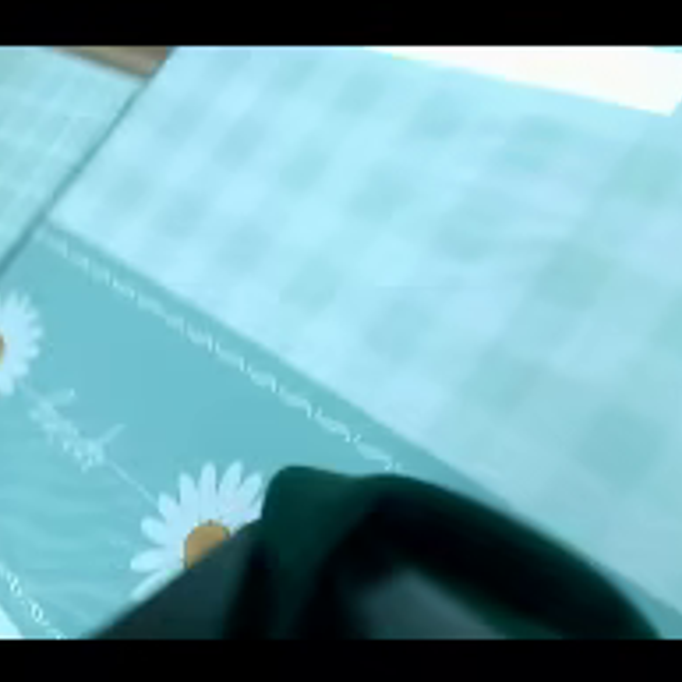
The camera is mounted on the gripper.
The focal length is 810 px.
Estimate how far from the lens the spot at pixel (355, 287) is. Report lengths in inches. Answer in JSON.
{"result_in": 20.9}
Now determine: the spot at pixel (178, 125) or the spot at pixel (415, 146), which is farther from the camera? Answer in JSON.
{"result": "spot at pixel (178, 125)"}
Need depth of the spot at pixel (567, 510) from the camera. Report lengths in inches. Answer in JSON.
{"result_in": 16.2}
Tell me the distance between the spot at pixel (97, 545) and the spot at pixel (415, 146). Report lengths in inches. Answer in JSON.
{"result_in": 13.5}
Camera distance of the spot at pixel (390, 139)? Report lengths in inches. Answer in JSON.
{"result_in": 22.7}
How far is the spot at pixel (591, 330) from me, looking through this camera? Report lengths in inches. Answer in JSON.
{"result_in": 17.7}
